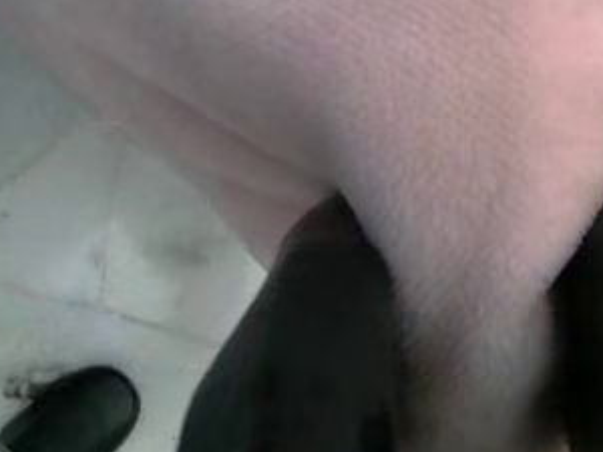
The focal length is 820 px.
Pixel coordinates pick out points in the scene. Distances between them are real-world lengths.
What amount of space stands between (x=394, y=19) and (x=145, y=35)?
0.031 m

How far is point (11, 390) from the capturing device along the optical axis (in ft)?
2.111

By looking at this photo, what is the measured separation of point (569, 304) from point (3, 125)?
645 mm

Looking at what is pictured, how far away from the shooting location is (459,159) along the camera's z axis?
0.067m

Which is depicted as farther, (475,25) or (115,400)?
(115,400)

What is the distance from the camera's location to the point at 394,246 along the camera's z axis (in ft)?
0.229

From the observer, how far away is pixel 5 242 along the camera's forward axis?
64.7 centimetres

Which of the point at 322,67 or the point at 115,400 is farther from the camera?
the point at 115,400

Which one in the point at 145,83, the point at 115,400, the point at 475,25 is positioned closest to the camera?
the point at 475,25

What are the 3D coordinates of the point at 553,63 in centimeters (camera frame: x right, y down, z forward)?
(2.1, -1.3, 6.5)

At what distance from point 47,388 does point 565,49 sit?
2.035ft

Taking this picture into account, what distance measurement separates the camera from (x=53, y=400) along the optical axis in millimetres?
609

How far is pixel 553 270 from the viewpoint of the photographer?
0.226 ft

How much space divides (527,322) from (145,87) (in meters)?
0.053

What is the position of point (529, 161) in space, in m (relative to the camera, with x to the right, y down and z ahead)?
(0.019, -0.005, 0.066)

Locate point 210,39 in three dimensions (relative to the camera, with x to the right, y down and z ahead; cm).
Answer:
(-0.9, -1.8, 7.7)

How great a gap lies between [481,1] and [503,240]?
20mm

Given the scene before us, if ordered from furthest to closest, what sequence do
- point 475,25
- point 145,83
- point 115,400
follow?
point 115,400
point 145,83
point 475,25

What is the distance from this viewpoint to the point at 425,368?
0.242 feet

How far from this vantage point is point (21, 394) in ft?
2.114

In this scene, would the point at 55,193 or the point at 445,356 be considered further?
the point at 55,193

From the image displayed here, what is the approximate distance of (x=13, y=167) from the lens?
651 mm
